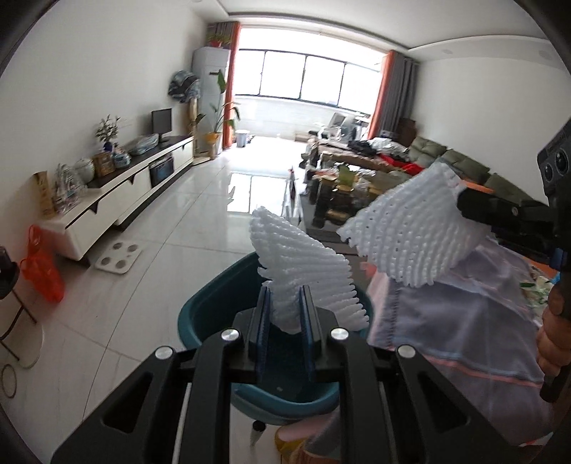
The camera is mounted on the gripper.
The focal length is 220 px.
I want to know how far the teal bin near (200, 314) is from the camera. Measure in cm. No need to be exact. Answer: 23 cm, roughly.
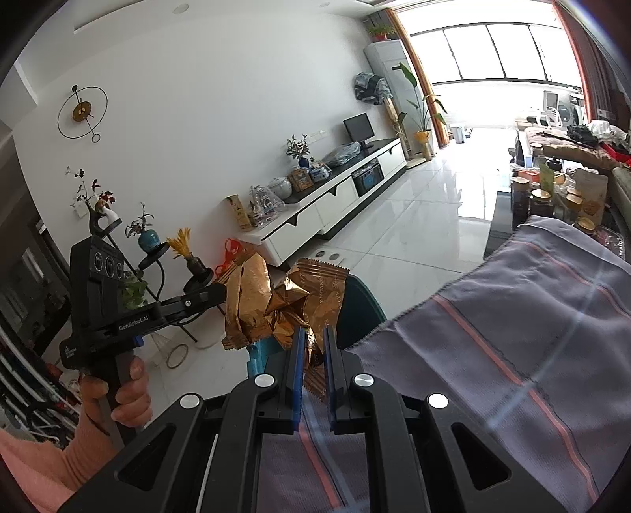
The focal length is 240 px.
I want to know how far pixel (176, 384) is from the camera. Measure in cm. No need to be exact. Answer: 126 cm, roughly.
